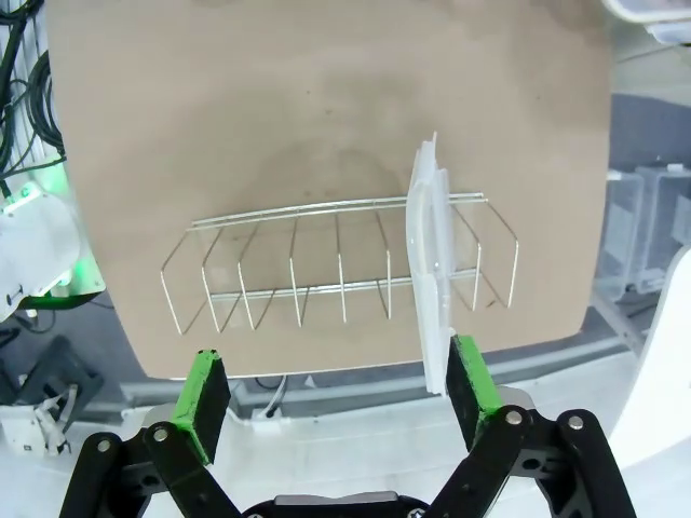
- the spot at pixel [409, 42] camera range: 0.313 m.
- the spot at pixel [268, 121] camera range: 0.344 m.
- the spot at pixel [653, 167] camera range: 1.219 m.
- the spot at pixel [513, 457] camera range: 0.078 m.
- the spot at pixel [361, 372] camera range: 1.679 m.
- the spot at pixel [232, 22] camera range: 0.300 m.
